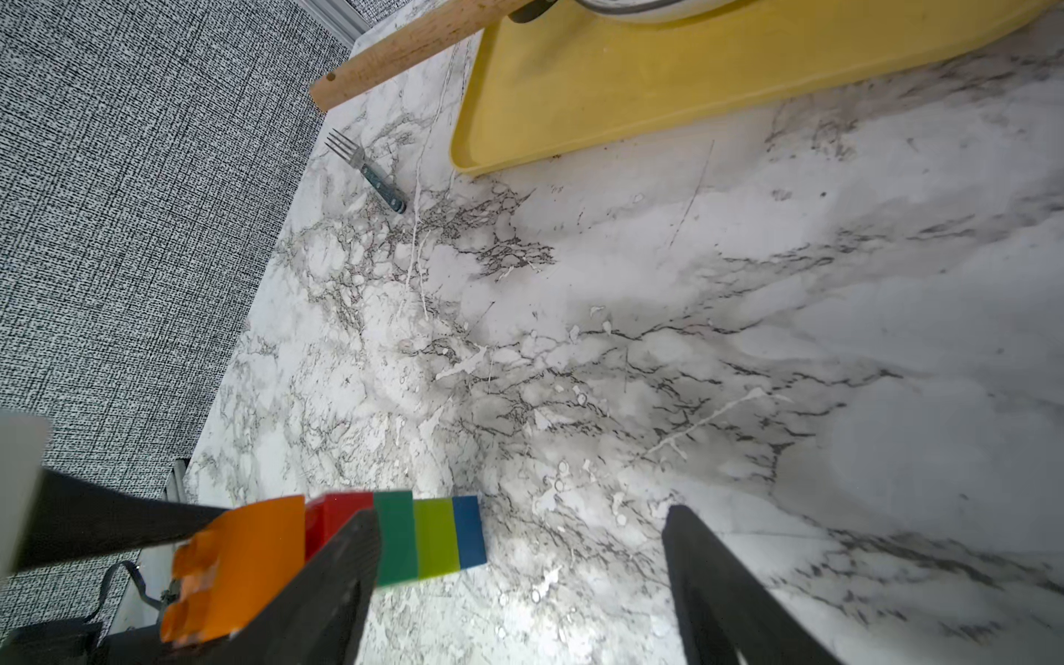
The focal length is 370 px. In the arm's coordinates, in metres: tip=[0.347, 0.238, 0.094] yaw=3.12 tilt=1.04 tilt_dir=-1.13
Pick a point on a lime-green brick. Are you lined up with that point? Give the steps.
Lime-green brick: at (434, 513)
Going straight down, the gripper lands at: (642, 521)
Offset right in the image: about -0.091 m
Offset up in the image: about 0.002 m
Image right, in the arm's axes = (cos(yaw), sin(yaw)) = (cos(3.12), sin(3.12)) = (-1.000, 0.022)
Image up, in the arm's axes = (-sin(yaw), cos(yaw)) = (-0.022, -1.000)
Move = offset right * image right + offset up * image up = -0.091 * (-1.000, 0.022) + 0.002 * (-0.022, -1.000) = (0.091, -0.004) m
New position = tip + move = (0.347, 0.238) + (0.091, -0.004) = (0.438, 0.234) m
Length of the move = sqrt(0.091^2 + (-0.004)^2) = 0.091 m
Lined up (within 0.02 m)? 0.091 >= 0.02, so no
